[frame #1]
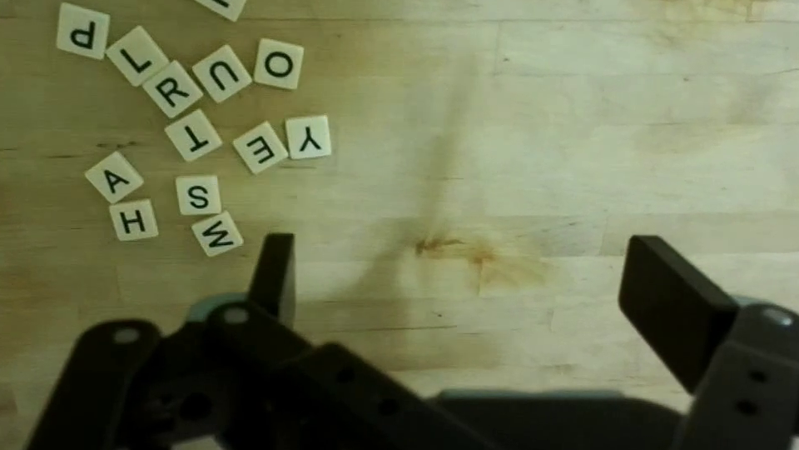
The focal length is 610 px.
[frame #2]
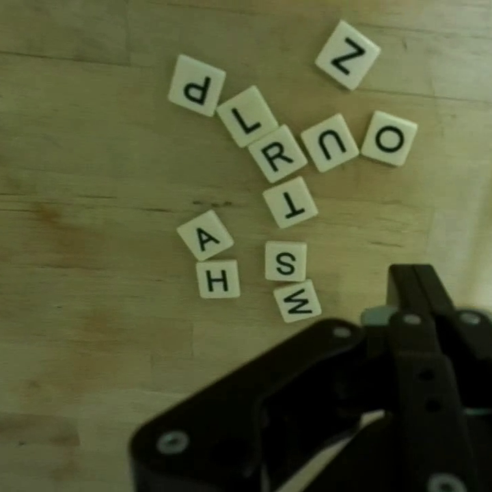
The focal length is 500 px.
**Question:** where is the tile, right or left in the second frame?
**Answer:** right

